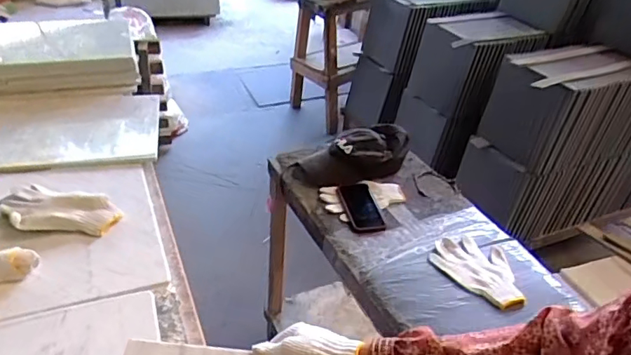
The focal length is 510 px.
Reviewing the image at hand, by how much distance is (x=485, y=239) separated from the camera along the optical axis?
1.05 meters

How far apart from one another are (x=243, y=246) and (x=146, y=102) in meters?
0.93

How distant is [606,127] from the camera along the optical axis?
1790mm

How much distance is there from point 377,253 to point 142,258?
43.9 cm

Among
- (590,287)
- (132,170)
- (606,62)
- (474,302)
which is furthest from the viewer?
(606,62)

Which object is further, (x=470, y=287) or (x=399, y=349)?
(x=470, y=287)

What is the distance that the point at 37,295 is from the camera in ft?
2.55

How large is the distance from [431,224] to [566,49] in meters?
1.19

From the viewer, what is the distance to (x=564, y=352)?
0.43 metres

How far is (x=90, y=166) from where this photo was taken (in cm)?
108.7

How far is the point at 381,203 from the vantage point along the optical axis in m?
1.14

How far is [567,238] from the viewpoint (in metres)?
2.09

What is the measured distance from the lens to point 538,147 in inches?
68.46

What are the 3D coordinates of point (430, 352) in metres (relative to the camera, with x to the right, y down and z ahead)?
(0.110, 0.167, 0.491)

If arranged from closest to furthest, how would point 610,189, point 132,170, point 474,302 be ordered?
1. point 474,302
2. point 132,170
3. point 610,189

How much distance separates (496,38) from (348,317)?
3.885ft

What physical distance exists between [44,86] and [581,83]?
159.5 centimetres

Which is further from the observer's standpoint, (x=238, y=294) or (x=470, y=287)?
(x=238, y=294)

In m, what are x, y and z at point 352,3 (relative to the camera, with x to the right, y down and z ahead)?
(0.194, -0.920, 2.716)

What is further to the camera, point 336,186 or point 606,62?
point 606,62

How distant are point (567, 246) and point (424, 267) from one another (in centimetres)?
141.2

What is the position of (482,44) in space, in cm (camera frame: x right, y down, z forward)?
(63.4, -50.4, 195.1)

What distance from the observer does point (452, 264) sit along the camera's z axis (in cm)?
98.1
